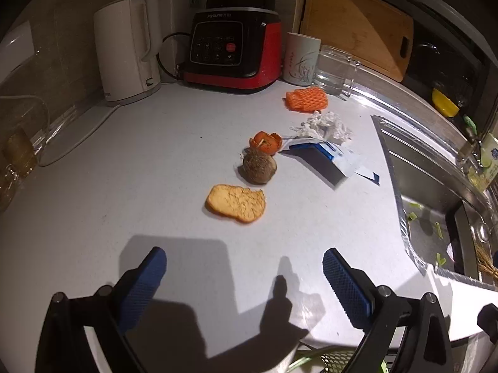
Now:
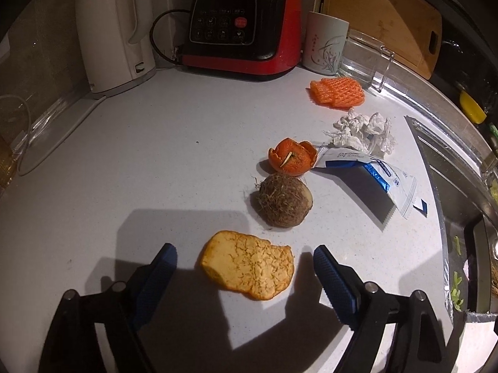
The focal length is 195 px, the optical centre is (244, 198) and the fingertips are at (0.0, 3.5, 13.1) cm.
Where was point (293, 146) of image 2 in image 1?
[265, 135]
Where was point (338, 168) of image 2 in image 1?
[297, 149]
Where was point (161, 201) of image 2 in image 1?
[173, 176]
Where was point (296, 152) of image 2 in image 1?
[267, 139]
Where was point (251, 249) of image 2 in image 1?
[238, 194]
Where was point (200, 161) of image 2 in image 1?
[202, 149]
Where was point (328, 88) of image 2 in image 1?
[298, 97]
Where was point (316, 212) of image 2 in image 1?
[281, 176]
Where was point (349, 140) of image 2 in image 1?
[308, 131]
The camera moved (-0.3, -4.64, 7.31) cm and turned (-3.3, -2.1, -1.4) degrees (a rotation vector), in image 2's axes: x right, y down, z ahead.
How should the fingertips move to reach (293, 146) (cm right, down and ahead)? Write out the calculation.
Same point in image 1: (265, 135)
Lens distortion: too large to triangulate
Depth by eye ≈ 14.1 cm
Right of the camera ≈ 3.7 cm
Down from the camera ≈ -4.0 cm
From the fingertips = (right, down, depth) - fingertips = (3.7, -4.0, 14.1) - (0.0, 3.5, 13.1) = (3.7, -7.5, 1.0) cm
Between the fingers? no
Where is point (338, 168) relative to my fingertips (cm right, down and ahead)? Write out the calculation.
Same point in image 1: (297, 149)
Lens distortion: too large to triangulate
Depth by eye ≈ 16.7 cm
Right of the camera ≈ 8.9 cm
Down from the camera ≈ -2.9 cm
From the fingertips = (right, down, depth) - fingertips = (8.9, -2.9, 16.7) - (0.0, 3.5, 13.1) = (8.9, -6.4, 3.6) cm
Between the fingers? no
